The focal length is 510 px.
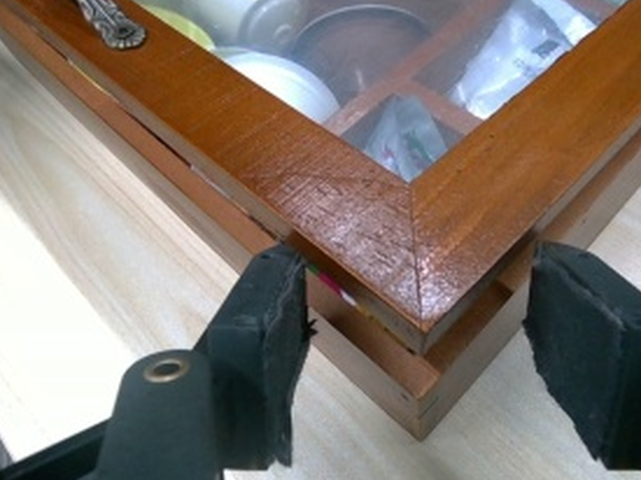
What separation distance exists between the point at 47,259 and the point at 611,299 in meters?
0.194

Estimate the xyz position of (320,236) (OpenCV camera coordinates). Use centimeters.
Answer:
(0.0, -0.1, 9.0)

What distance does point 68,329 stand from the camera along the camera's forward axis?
0.182 meters

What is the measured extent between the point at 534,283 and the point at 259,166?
0.056 m

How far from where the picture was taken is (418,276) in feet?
0.271

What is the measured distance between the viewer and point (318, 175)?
0.318 feet

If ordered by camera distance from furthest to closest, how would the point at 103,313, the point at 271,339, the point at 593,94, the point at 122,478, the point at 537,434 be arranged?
the point at 103,313 > the point at 537,434 > the point at 593,94 > the point at 271,339 > the point at 122,478

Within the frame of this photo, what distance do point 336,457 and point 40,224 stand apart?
0.148 metres

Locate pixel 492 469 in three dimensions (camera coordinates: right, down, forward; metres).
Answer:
(0.047, 0.063, 0.134)

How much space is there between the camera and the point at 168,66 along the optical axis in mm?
131

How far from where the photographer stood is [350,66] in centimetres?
15.5

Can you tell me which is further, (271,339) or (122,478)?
(271,339)

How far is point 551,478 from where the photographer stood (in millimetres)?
129

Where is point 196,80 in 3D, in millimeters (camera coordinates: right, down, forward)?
(-29, -38, 125)

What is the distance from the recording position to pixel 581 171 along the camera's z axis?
8.9 centimetres

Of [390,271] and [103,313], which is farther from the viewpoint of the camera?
[103,313]

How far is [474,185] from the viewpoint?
9.1cm

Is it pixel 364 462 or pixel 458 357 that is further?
pixel 364 462

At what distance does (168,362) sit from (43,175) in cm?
18.6

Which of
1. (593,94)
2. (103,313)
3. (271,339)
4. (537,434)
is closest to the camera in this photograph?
(271,339)

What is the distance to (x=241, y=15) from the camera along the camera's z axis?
0.199 metres

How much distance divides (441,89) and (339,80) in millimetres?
31
